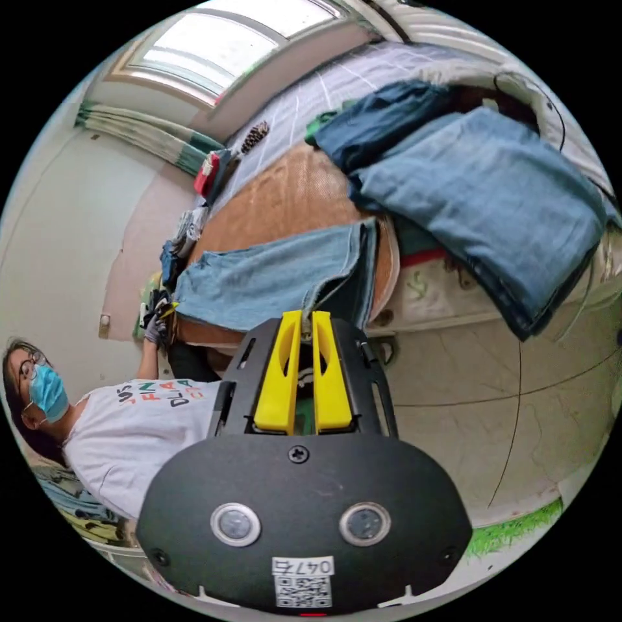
the surface at (469, 248) depth value = 192 millimetres
the surface at (417, 241) depth value = 308 millimetres
the surface at (351, 262) depth value = 380 millimetres
the surface at (424, 368) depth value = 822 millimetres
the surface at (174, 323) depth value = 1248 millimetres
the surface at (453, 287) depth value = 274 millimetres
the surface at (174, 323)–the surface at (453, 287) distance = 1678 millimetres
measured distance the surface at (424, 368) to the surface at (267, 252) = 916 millimetres
